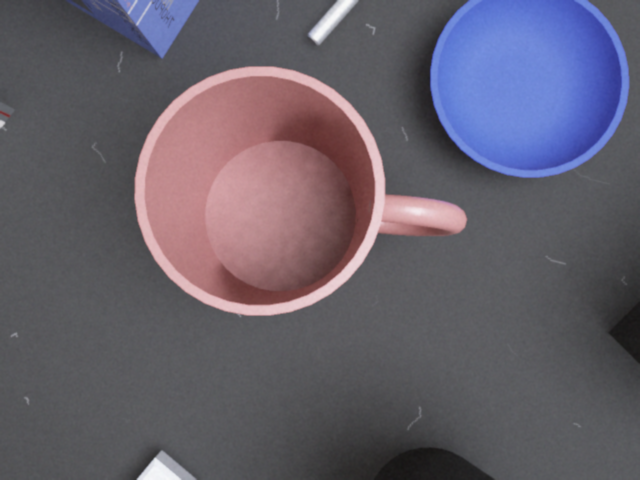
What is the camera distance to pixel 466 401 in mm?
275

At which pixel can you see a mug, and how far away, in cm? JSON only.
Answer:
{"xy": [269, 192], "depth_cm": 27.5}

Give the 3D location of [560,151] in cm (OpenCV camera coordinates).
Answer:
(11.5, -4.2, 26.8)

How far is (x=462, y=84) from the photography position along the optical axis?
10.88 inches

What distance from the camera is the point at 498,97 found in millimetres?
277

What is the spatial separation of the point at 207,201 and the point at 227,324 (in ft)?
0.201

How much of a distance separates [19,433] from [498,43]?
11.97 inches

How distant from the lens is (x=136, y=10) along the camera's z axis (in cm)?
23.5

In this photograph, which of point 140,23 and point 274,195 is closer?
point 140,23

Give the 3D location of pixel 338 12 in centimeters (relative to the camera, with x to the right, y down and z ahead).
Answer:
(0.9, -11.2, 27.5)

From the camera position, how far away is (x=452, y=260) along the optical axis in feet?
0.911

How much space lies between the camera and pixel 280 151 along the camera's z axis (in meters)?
0.276

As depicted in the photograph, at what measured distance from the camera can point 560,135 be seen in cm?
27.3

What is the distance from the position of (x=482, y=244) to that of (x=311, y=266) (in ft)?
0.281

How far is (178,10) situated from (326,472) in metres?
0.235

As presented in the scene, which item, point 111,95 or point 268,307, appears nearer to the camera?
point 268,307

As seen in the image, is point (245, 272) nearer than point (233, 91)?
No

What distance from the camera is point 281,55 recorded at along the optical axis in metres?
0.282
